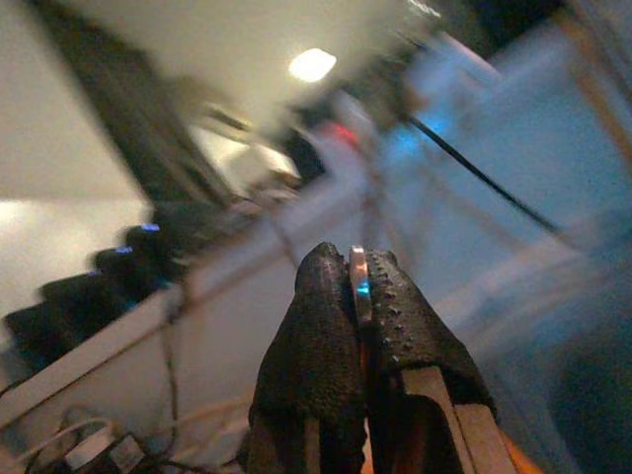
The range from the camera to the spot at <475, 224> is 44.7 centimetres.
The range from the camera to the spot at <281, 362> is 6.4 centimetres.
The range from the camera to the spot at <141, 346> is 52.0 centimetres.
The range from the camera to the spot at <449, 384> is 6.0 centimetres.
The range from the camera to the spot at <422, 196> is 44.8 centimetres.
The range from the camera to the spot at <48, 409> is 55.3 centimetres.
